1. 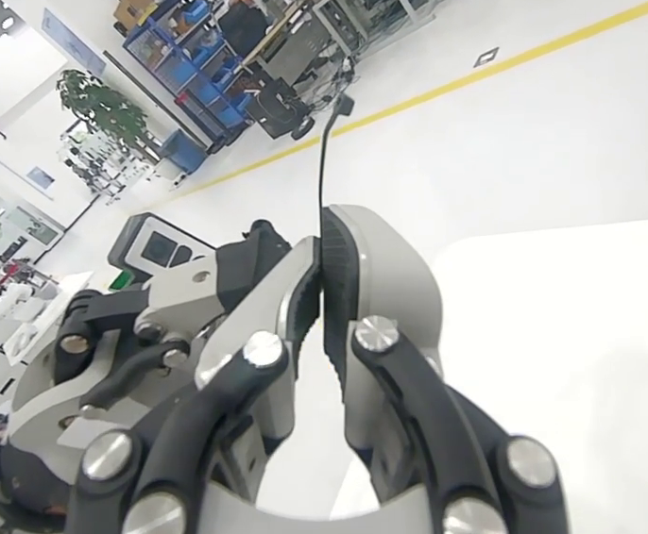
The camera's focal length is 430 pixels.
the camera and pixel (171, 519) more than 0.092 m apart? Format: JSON {"result": false}
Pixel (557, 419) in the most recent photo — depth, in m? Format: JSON {"result_m": 0.34}
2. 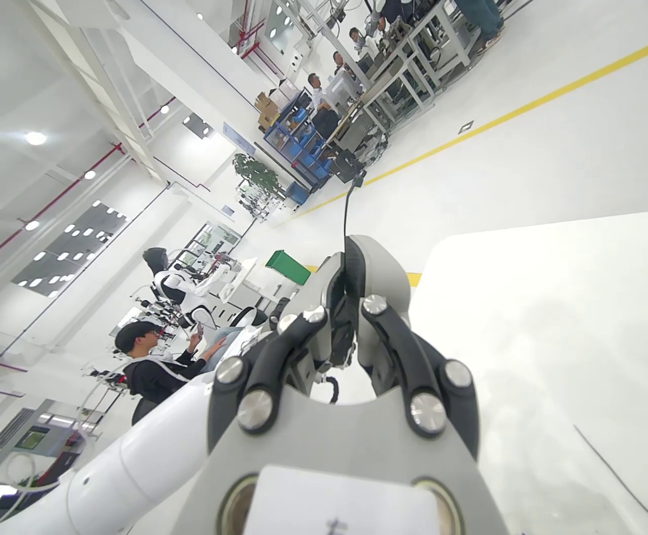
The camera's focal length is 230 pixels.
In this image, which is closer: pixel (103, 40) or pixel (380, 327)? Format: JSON {"result": "pixel (380, 327)"}
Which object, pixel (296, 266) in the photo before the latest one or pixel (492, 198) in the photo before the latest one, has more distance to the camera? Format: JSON {"result": "pixel (492, 198) in the photo before the latest one"}
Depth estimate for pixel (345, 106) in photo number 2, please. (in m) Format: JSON {"result_m": 3.57}
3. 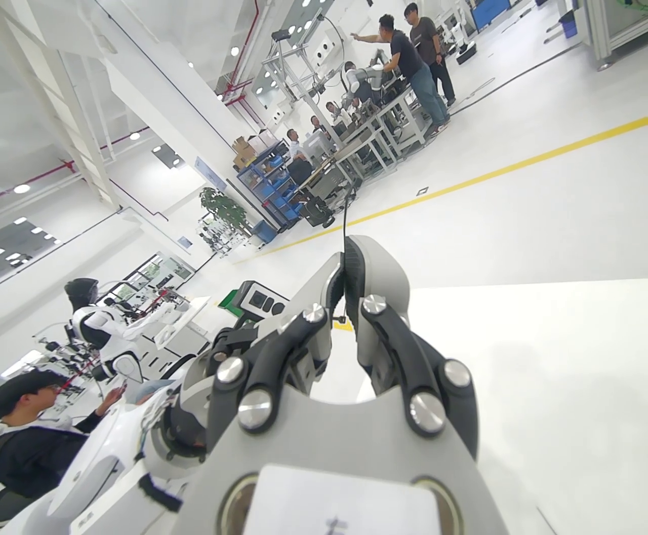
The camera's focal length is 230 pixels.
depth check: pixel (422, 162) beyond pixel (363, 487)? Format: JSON {"result": true}
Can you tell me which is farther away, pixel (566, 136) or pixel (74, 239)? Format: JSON {"result": "pixel (74, 239)"}
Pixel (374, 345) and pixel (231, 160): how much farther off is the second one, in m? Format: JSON {"result_m": 4.66}
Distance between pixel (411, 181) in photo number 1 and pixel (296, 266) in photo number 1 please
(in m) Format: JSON {"result_m": 1.98}
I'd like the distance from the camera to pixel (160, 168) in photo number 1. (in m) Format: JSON {"result_m": 5.33}
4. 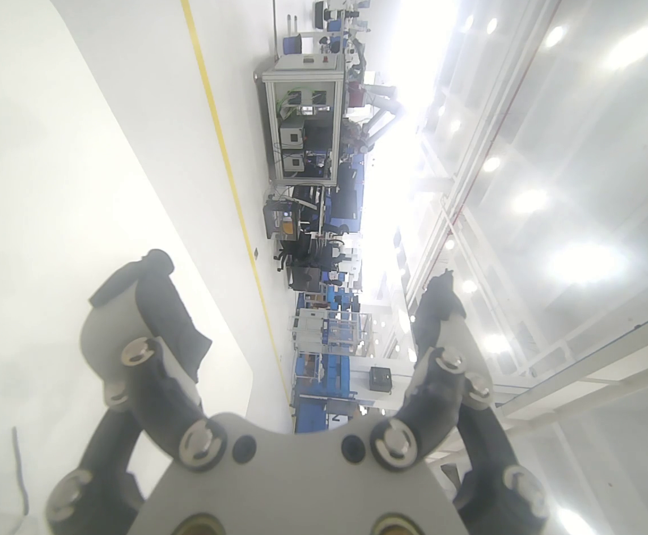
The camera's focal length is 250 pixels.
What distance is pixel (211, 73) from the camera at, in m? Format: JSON {"result_m": 1.67}
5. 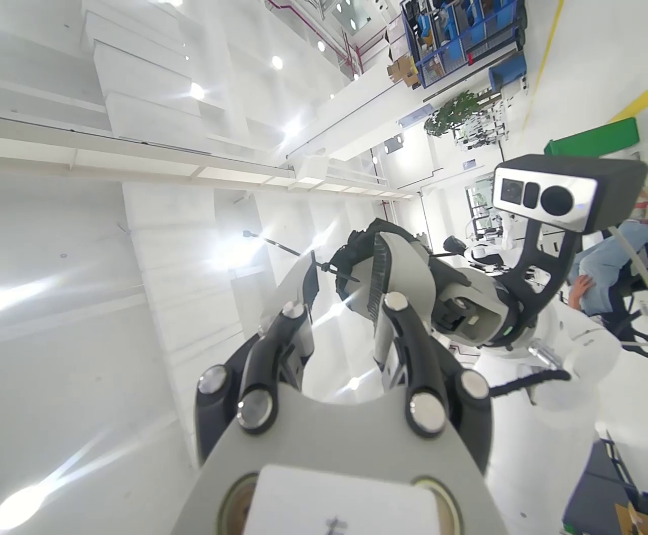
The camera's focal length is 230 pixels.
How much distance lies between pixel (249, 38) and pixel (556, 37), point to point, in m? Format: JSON {"result_m": 5.65}
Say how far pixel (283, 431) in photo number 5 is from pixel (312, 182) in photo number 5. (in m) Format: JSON {"result_m": 6.14}
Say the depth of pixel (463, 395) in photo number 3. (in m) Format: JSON {"result_m": 0.07}
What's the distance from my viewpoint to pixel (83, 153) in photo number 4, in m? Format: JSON {"result_m": 0.28}
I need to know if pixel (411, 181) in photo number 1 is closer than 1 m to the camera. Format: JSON {"result": false}
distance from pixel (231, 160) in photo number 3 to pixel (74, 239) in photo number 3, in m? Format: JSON {"result_m": 4.16}
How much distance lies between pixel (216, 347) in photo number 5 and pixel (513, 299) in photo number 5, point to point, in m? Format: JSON {"result_m": 5.70}
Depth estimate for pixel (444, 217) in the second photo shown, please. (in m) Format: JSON {"result_m": 1.56}
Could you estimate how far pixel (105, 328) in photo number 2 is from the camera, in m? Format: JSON {"result_m": 5.28}
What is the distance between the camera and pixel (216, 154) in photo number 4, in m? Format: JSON {"result_m": 1.82}
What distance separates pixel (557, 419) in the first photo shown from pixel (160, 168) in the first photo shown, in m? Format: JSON {"result_m": 5.67}
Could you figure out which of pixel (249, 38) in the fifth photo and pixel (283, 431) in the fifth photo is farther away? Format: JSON {"result": "pixel (249, 38) in the fifth photo"}
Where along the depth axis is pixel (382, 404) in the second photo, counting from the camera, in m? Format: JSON {"result_m": 0.06}
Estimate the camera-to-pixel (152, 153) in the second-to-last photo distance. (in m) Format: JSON {"result_m": 1.21}
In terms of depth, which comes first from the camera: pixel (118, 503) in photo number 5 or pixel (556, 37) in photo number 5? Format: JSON {"result": "pixel (556, 37) in photo number 5"}
